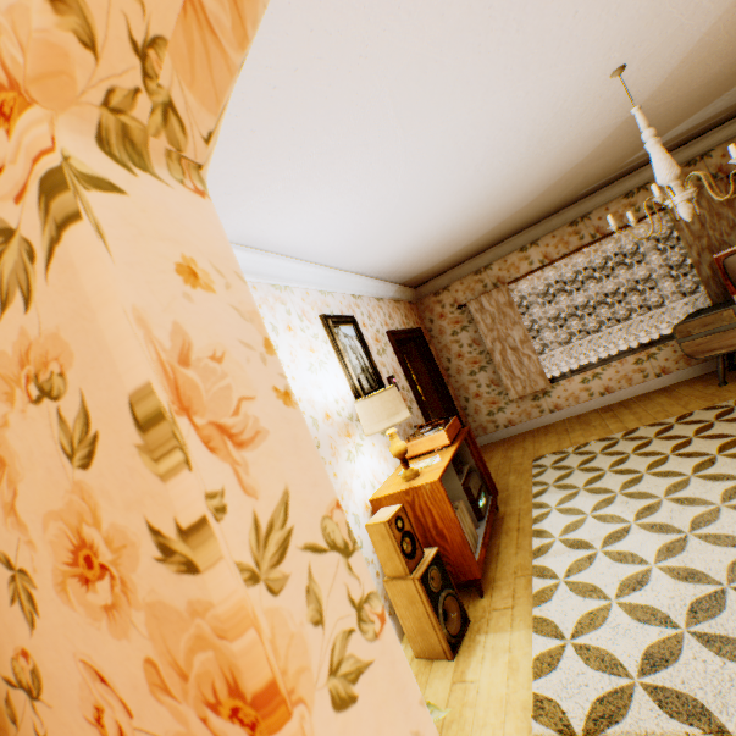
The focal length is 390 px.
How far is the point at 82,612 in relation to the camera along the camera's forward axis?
58 centimetres

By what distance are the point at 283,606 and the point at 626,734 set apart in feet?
6.80

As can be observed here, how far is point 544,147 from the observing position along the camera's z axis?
143 inches

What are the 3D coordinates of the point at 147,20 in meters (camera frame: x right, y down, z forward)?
(-0.30, -0.47, 0.54)

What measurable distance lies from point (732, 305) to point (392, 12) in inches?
216

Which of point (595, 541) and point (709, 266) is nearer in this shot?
point (595, 541)

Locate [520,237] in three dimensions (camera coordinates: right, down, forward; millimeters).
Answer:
(2551, -2177, 6582)

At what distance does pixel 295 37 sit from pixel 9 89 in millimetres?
1442

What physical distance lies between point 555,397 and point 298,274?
5131 mm

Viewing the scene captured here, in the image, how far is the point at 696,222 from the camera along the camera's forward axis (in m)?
5.67

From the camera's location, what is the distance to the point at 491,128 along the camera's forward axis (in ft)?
9.52

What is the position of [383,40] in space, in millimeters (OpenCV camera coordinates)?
(70, -1452, 1759)

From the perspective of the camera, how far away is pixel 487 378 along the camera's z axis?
7.13 meters

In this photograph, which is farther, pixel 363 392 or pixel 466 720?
pixel 363 392

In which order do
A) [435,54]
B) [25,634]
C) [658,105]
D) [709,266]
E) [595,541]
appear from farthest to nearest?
[709,266]
[658,105]
[595,541]
[435,54]
[25,634]

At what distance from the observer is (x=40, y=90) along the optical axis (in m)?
0.49

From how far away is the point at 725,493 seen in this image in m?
2.92

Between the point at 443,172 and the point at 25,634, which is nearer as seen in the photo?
the point at 25,634

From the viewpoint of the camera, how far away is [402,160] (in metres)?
2.80

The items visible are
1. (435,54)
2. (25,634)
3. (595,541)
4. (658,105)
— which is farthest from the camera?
(658,105)

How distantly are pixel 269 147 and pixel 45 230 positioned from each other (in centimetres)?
188

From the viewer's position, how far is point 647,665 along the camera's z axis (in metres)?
1.89

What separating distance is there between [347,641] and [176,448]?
388mm
